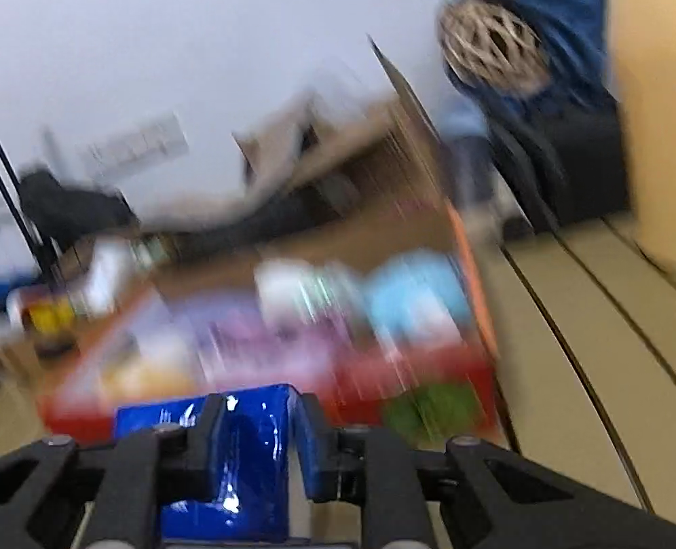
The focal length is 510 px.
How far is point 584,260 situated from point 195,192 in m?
0.87

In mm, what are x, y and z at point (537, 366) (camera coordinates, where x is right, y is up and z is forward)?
(142, -63, 331)

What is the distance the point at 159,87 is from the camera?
39.02 inches

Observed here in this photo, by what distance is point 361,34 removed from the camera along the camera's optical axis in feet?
3.08

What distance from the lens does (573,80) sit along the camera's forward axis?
2.472 feet

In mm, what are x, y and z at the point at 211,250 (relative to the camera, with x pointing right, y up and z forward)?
(-151, 30, 591)

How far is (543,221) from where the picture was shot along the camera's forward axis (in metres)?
0.49

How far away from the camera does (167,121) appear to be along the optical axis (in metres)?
1.02

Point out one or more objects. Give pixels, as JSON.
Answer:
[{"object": "blue tissue pack", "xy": [242, 468]}]

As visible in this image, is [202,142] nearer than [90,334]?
No

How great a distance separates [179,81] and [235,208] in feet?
1.74

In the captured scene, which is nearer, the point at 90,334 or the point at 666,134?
the point at 666,134

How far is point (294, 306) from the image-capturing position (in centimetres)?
41.3

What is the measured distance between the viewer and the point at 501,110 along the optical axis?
72.0 centimetres

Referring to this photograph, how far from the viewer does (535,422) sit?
28.7cm

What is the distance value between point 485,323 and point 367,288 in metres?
0.16

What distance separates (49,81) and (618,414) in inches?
48.04

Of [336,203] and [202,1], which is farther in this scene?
[202,1]
